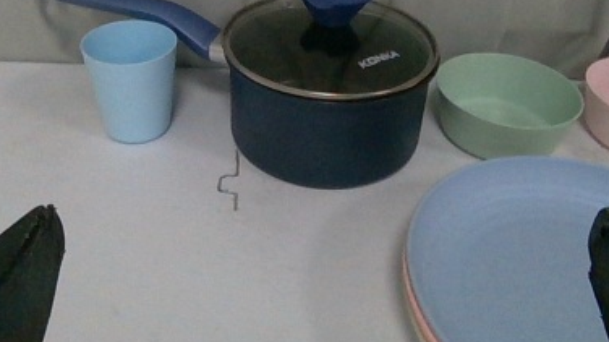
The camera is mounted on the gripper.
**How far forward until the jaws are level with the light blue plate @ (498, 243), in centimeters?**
It's 24.4 centimeters.

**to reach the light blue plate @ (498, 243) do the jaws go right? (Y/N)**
Y

